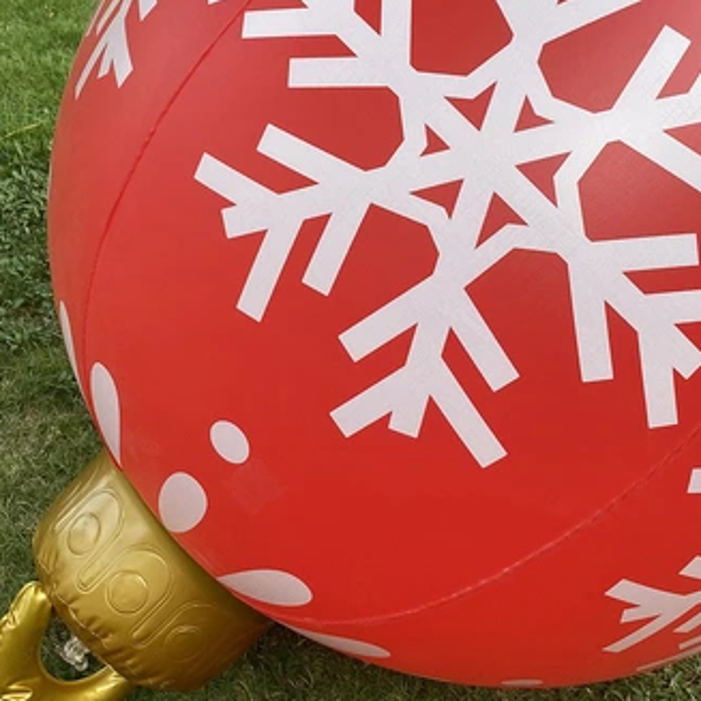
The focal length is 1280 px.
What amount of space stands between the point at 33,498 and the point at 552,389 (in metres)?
1.53

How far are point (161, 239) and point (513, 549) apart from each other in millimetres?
644

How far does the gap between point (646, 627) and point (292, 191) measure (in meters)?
0.82

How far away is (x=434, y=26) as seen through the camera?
1601mm

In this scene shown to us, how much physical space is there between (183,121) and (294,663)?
116cm

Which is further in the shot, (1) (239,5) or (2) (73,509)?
(2) (73,509)

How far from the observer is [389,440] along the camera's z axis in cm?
169

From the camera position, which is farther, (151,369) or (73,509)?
(73,509)

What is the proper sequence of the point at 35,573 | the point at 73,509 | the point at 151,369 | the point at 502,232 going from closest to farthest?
1. the point at 502,232
2. the point at 151,369
3. the point at 73,509
4. the point at 35,573

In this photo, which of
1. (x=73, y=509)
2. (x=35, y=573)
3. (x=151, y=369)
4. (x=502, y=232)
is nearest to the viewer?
(x=502, y=232)

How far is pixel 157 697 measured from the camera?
96.0 inches

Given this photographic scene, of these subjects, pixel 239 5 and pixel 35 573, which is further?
pixel 35 573

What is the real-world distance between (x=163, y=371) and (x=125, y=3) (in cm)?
61

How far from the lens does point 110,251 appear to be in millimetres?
1886

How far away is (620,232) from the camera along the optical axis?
1568mm

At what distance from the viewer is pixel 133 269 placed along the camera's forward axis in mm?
1844

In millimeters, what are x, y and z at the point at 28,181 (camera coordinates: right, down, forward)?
(-910, -484, 3676)

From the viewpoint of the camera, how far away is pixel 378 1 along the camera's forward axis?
5.38 ft

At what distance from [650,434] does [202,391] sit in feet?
2.01

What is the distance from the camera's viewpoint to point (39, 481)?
2.85 metres

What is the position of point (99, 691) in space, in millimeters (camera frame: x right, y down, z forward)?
(-433, 588, 2330)

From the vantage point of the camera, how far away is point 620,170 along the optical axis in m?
1.56

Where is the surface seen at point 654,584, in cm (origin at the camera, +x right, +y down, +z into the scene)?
(42, 32, 179)
